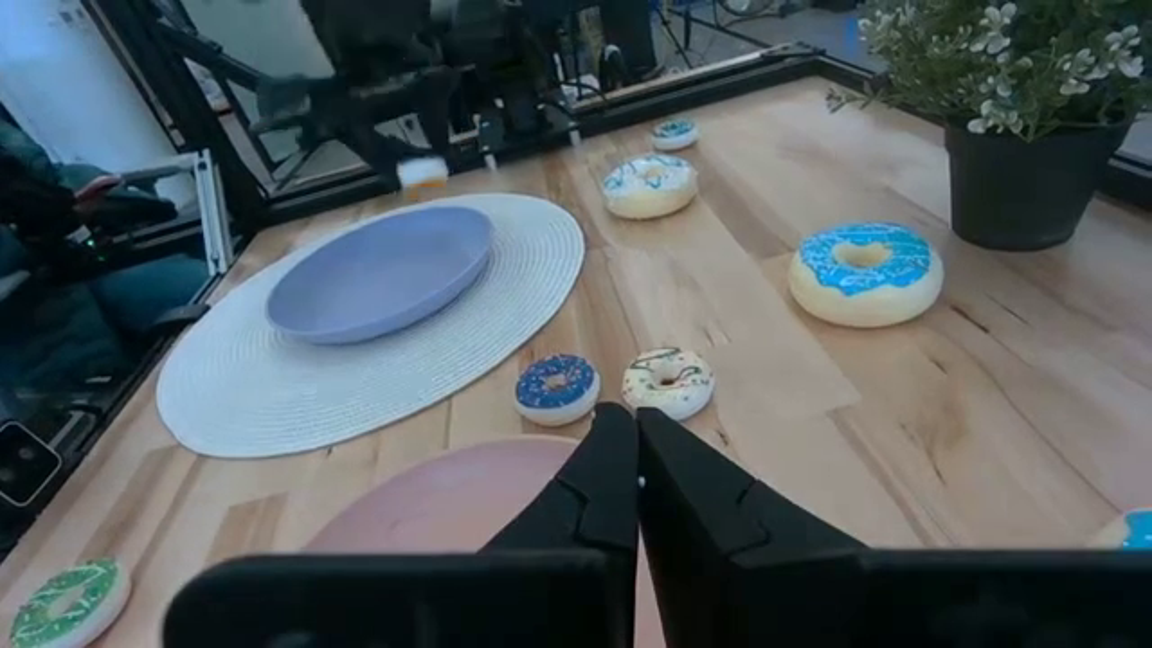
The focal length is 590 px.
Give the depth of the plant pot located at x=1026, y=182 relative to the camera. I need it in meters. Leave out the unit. 0.323
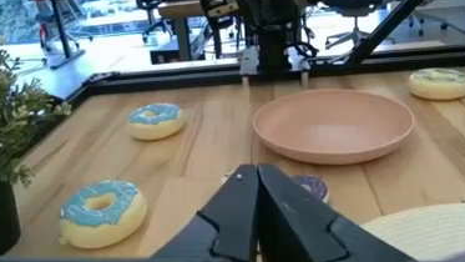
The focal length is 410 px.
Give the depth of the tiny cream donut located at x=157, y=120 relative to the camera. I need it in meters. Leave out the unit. 0.564
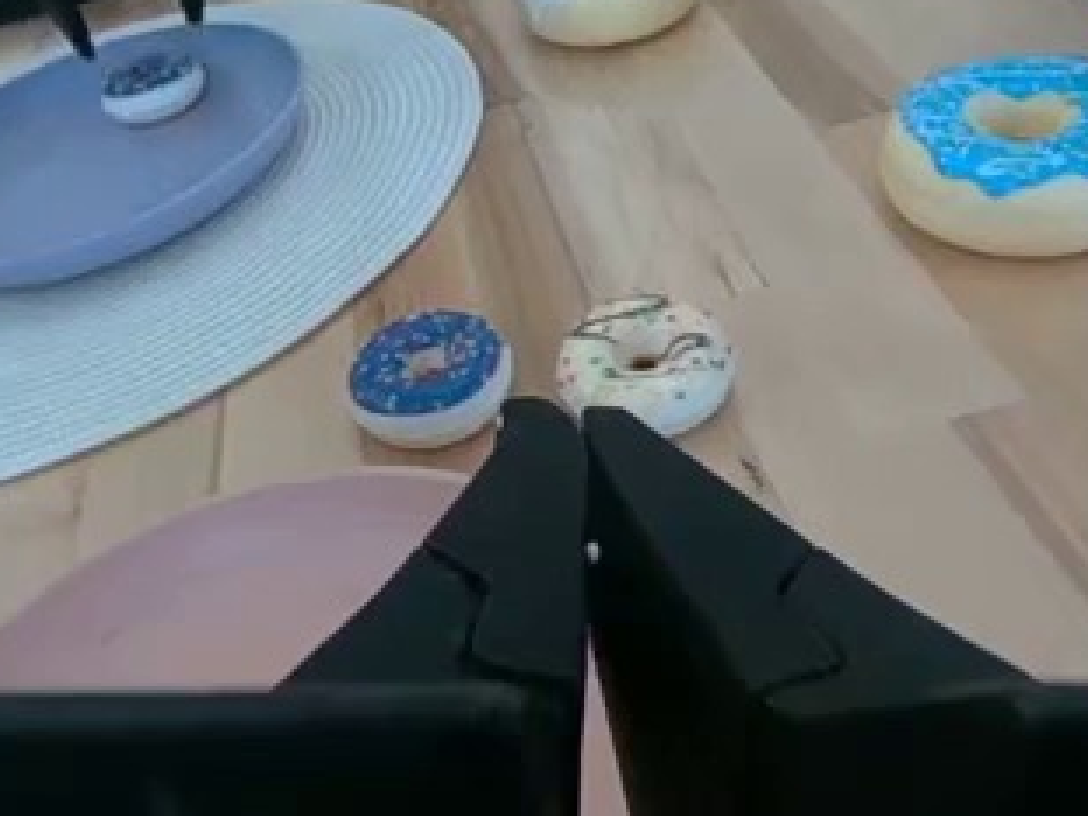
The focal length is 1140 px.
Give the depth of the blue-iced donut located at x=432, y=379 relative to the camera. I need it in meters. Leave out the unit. 0.324
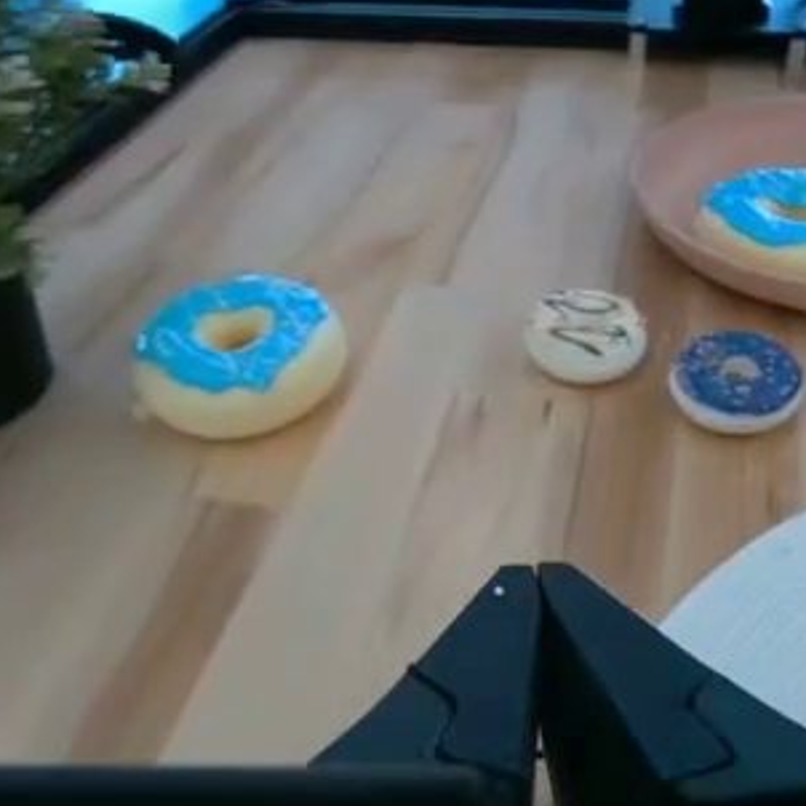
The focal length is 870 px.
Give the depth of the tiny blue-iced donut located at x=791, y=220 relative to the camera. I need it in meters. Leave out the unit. 0.364
